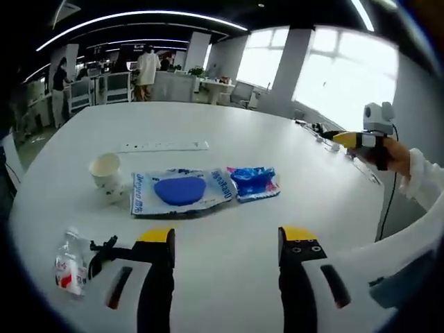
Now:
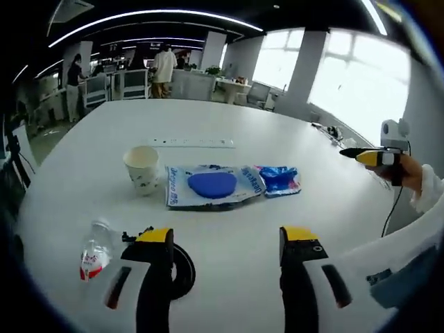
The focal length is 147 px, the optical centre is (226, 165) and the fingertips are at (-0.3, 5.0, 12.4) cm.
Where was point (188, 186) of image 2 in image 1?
[154, 194]
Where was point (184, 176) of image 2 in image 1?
[150, 182]
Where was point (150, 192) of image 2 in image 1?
[116, 200]
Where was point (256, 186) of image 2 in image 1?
[226, 191]
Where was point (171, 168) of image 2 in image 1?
[137, 175]
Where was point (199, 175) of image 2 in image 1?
[166, 181]
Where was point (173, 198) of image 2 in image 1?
[137, 205]
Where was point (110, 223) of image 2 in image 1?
[79, 232]
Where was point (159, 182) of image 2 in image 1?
[125, 190]
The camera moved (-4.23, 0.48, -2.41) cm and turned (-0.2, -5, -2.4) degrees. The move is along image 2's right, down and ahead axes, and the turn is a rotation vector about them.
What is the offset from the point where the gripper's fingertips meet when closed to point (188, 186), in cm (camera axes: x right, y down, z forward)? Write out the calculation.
Match in image 1: (154, 194)
Lens distortion: too large to triangulate
Depth ≈ 30.1 cm
Right of the camera ≈ -8.2 cm
Down from the camera ≈ 4.6 cm
From the fingertips = (right, down, depth) − fingertips = (-8.2, 4.6, 30.1) − (-0.3, 5.0, 12.4) = (-7.9, -0.4, 17.7) cm
Between the fingers? no
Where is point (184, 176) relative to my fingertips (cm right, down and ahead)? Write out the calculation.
Match in image 1: (150, 182)
Lens distortion: too large to triangulate
Depth ≈ 31.5 cm
Right of the camera ≈ -9.5 cm
Down from the camera ≈ 2.5 cm
From the fingertips = (right, down, depth) − fingertips = (-9.5, 2.5, 31.5) − (-0.3, 5.0, 12.4) = (-9.2, -2.5, 19.1) cm
Between the fingers? no
